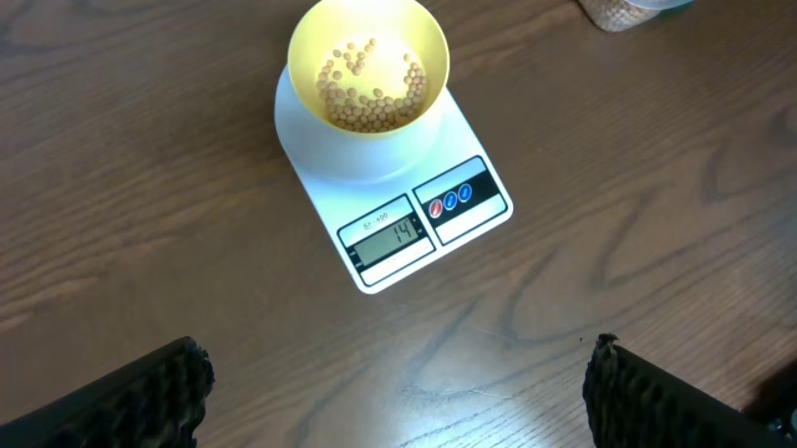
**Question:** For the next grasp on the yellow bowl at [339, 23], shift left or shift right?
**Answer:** left

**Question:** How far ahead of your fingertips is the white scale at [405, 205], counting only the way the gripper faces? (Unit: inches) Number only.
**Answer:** 9.7

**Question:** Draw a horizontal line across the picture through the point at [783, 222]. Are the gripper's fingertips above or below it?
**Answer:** below

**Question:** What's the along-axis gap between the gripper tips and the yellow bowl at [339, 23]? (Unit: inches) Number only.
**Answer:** 11.5

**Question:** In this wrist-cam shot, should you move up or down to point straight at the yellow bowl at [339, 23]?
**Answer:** up

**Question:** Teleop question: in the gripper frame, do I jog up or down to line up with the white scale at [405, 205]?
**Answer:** down

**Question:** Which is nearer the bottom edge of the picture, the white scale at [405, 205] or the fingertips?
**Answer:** the fingertips

